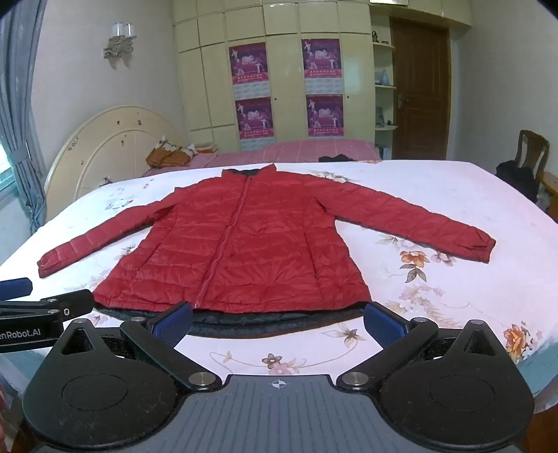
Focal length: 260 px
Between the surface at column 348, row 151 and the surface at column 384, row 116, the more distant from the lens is the surface at column 384, row 116.
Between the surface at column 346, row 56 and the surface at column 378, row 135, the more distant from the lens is the surface at column 378, row 135.
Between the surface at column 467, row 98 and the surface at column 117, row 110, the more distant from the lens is the surface at column 467, row 98.
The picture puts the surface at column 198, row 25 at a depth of 6 feet.
